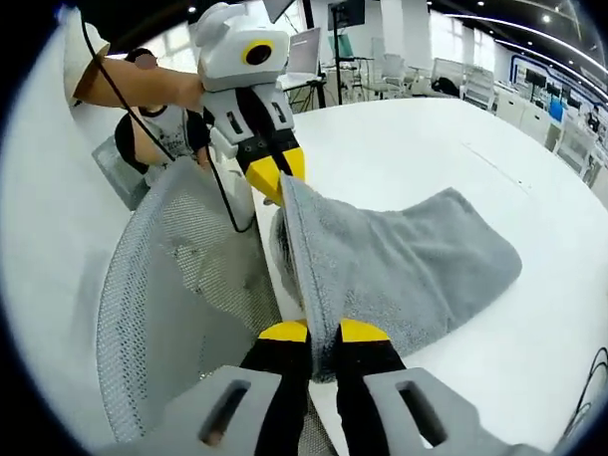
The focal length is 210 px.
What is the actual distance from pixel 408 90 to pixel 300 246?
379.6 cm

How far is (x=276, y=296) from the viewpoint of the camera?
25.7cm

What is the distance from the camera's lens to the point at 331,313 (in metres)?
0.100

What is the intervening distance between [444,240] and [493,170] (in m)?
0.338

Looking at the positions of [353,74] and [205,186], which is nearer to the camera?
[205,186]

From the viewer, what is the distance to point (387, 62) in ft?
8.045

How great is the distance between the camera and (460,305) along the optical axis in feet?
0.607

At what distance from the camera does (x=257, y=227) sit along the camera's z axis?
362 millimetres

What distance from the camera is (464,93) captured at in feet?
5.482

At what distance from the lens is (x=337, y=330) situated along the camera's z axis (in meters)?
0.095

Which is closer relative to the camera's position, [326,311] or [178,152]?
[326,311]

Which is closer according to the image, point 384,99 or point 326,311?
point 326,311

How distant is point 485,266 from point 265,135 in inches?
11.82

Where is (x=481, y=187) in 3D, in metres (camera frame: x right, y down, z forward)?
(0.365, -0.083, 0.314)

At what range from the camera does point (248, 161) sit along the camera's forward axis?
6.44 inches

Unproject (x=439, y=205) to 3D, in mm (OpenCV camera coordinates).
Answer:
(211, -35, 281)

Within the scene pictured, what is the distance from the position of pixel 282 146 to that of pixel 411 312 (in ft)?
0.668

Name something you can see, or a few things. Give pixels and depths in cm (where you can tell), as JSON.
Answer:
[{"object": "towel", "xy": [407, 267], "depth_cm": 22.2}, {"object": "chair", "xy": [177, 282]}, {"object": "table", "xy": [437, 152], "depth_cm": 41.8}]
